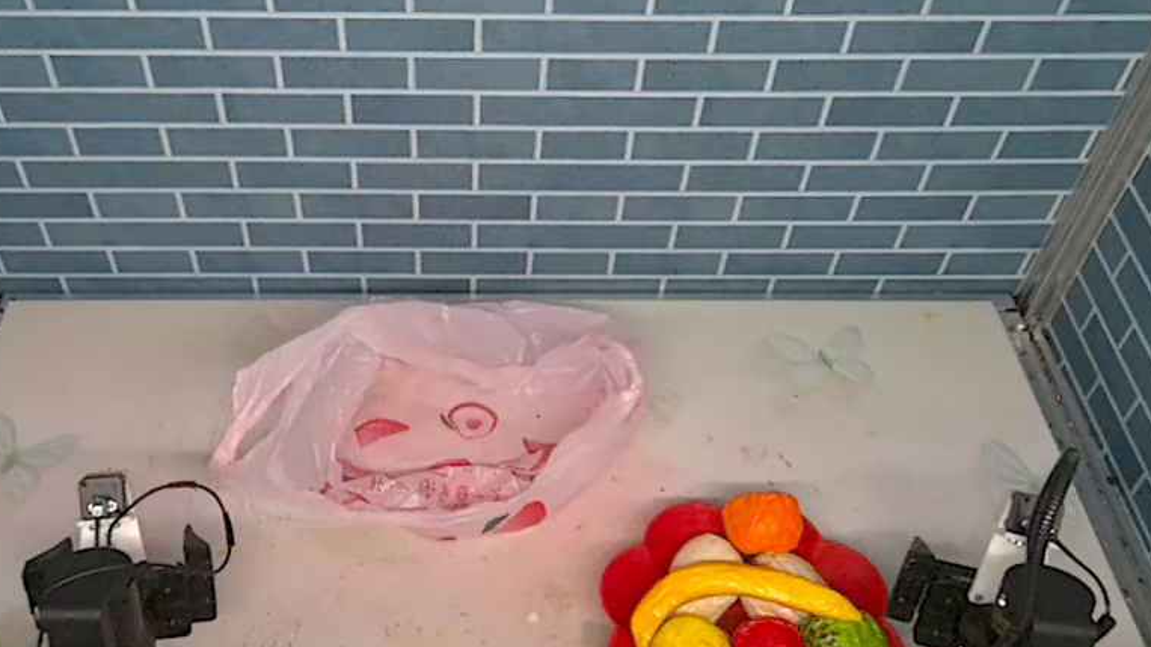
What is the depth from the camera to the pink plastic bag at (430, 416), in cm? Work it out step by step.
Physical size ≈ 21.6 cm
Opposite edges: (424, 535), (437, 297)
Size in pixels = √((437 − 424)² + (535 − 297)²) = 238 px
Focal length ≈ 1110 px
Distance = focal length × physical size ÷ size in pixels = 1110 × 21.6 ÷ 238 = 100.7 cm
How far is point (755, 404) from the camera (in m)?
1.16
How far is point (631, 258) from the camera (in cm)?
123.5
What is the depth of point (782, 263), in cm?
123.7
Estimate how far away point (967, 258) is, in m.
1.23
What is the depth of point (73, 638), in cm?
71.5
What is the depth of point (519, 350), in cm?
108.8
